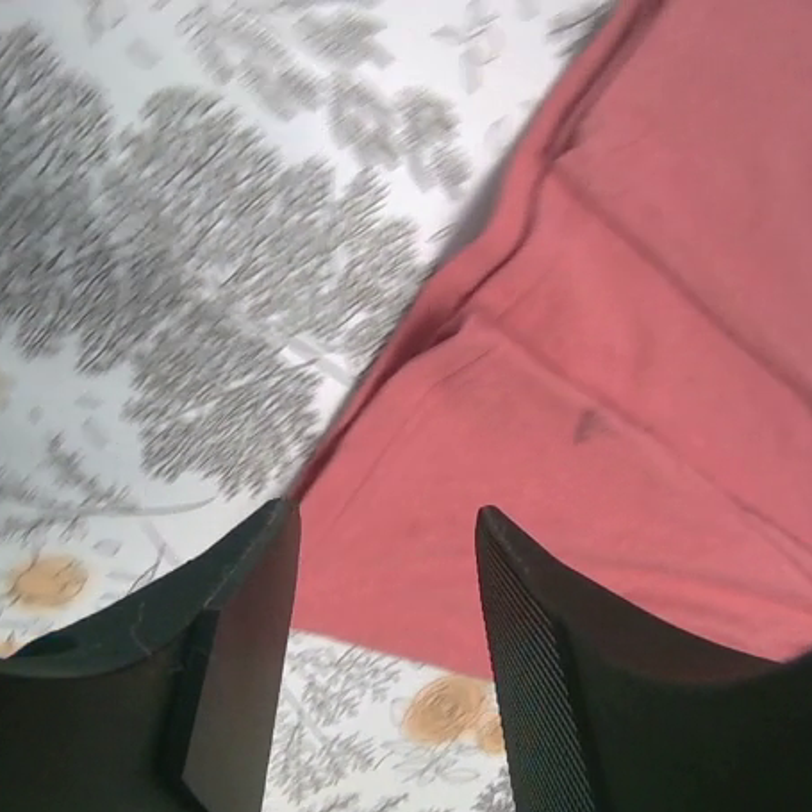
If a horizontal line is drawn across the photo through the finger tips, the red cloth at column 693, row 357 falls above it.
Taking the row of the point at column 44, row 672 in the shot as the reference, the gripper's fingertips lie above it.
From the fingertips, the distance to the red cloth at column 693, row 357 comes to 17 centimeters.
